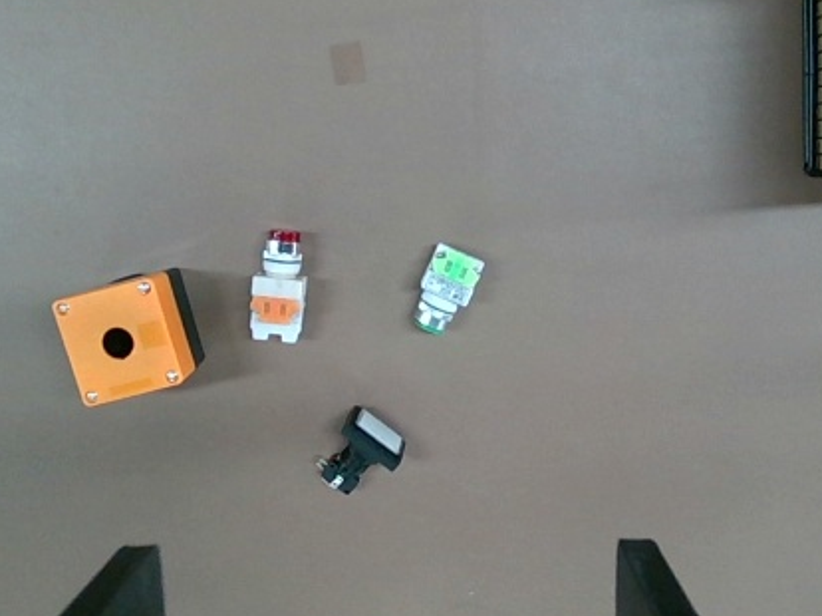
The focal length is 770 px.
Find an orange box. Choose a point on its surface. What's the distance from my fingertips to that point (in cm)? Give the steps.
Where the fingertips would meet: at (394, 560), depth ≈ 16.4 cm
Orange box: at (130, 334), depth ≈ 52.6 cm
Forward = object depth − fingertip depth = 52.6 − 16.4 = 36.2 cm
Right of the fingertips ≈ -20.4 cm
Down from the fingertips ≈ -1.7 cm
Distance = √(forward² + right² + down²) = √(36.2² + (-20.4)² + (-1.7)²) = 41.6 cm
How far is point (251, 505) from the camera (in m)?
0.611
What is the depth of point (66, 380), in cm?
59.1
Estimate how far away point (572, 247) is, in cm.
59.5
